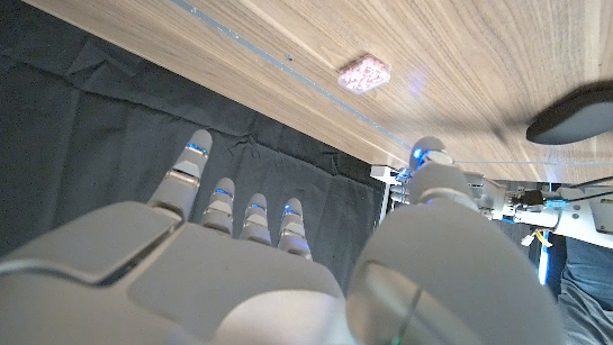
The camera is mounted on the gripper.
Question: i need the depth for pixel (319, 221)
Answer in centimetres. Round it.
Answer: Pixel (319, 221) sits about 103 cm away.

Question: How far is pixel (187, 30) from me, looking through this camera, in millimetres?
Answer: It's about 396 mm away.

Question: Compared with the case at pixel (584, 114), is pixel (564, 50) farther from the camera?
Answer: no

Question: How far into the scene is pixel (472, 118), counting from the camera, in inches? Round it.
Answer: It's roughly 19 in from the lens.

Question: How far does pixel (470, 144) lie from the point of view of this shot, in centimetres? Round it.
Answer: It's roughly 60 cm from the lens.

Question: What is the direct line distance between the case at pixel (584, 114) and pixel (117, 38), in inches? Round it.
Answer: About 29 in, straight-line.

